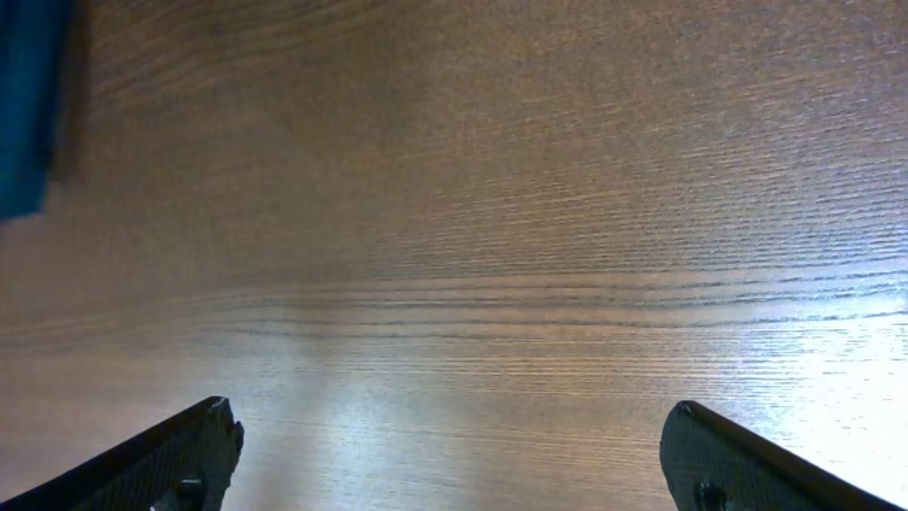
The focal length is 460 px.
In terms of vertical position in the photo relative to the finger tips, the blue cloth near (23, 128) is further up.
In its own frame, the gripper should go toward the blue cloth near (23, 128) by 11.5 inches left and 0.8 inches up.
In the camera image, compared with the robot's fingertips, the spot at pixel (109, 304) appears higher.
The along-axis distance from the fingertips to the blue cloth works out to 9.6 inches.
